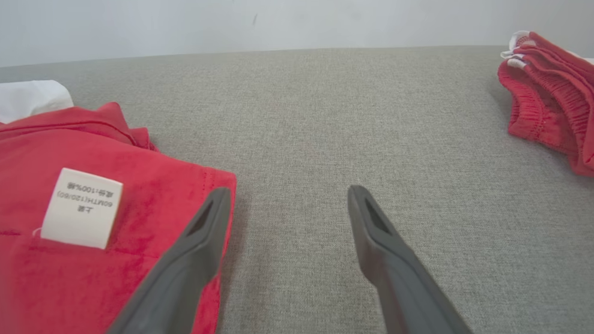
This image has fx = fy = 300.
The spot at (83, 243) or the spot at (51, 100), farther from camera? Reply in plain English.
The spot at (51, 100) is further.
The spot at (110, 27) is it farther from camera than the spot at (558, 183)?
Yep
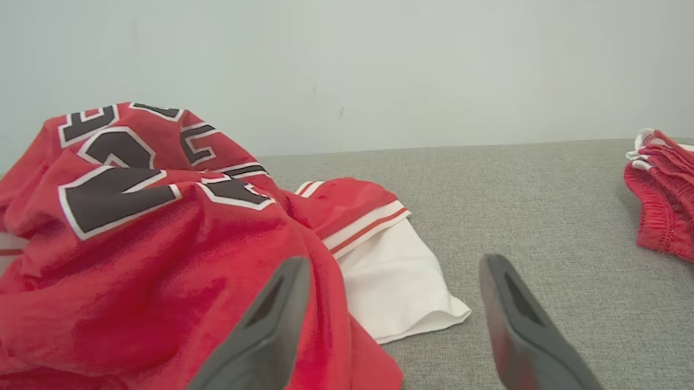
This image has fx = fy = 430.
The spot at (131, 188) or the spot at (225, 167), farther from camera? Reply in plain English.
The spot at (225, 167) is further.
The spot at (110, 142) is it farther from camera than the spot at (508, 142)?
Nope
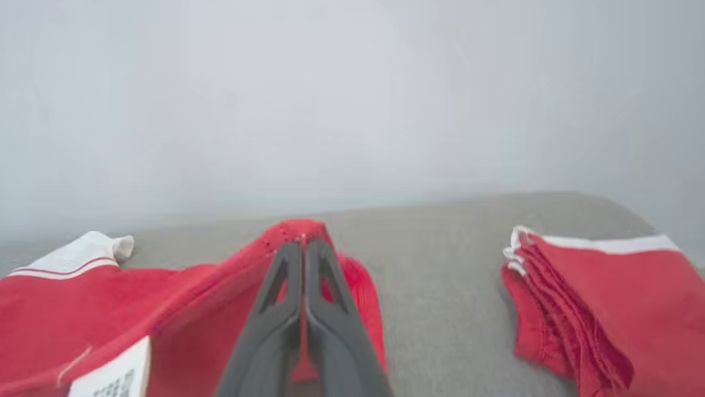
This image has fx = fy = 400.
The spot at (483, 217) or the spot at (661, 289), farther from camera? Reply in plain English.
The spot at (483, 217) is further.
The spot at (689, 307) is it farther from camera than the spot at (341, 103)?
Nope
